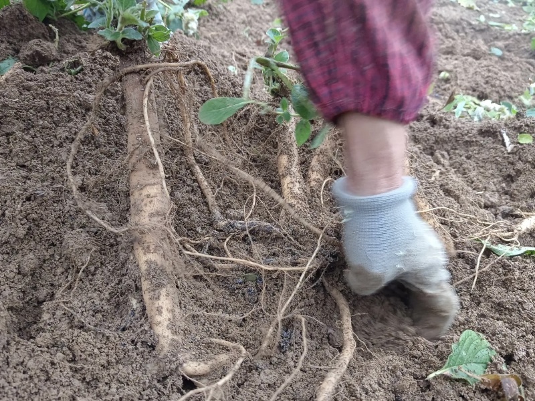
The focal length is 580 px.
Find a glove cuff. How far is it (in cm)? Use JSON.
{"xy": [374, 199], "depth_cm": 57.6}
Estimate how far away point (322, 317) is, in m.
0.66
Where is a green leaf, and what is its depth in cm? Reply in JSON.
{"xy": [467, 358], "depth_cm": 61.9}
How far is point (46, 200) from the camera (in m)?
0.66
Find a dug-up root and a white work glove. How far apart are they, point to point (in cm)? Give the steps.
Dug-up root: at (150, 216), depth ≈ 65.3 cm
White work glove: at (396, 252), depth ≈ 59.4 cm
Offset across the image ≈ 26.6 cm
Depth offset = 65.3 − 59.4 = 5.9 cm
Total distance = √(offset across the image² + depth offset²) = √(26.6² + 5.9²) = 27.2 cm
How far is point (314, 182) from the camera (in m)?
0.77
